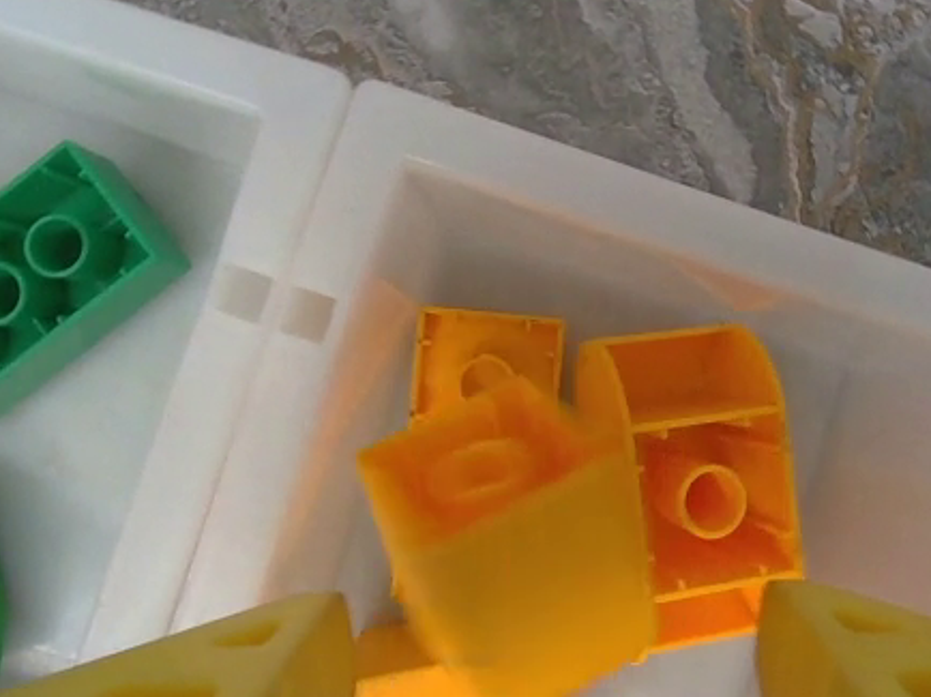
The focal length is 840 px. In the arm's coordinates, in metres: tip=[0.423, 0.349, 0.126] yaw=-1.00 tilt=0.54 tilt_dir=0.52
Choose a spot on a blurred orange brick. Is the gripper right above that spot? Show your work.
Blurred orange brick: at (503, 526)
Going straight down, the gripper lands at: (549, 570)
Offset right in the image ≈ -0.007 m
Offset up in the image ≈ 0.007 m
Image right, in the arm's axes = (cos(yaw), sin(yaw)) = (cos(-1.00), sin(-1.00)) = (0.540, -0.841)
Image up, in the arm's axes = (-sin(yaw), cos(yaw)) = (0.841, 0.540)
Move = offset right × image right + offset up × image up = -0.007 × (0.540, -0.841) + 0.007 × (0.841, 0.540) = (0.002, 0.010) m
New position = tip + move = (0.423, 0.349) + (0.002, 0.010) = (0.425, 0.359) m
Distance to move = √(0.002² + 0.010²) = 0.010 m
Lined up (within 0.02 m)? 0.010 < 0.02, so yes
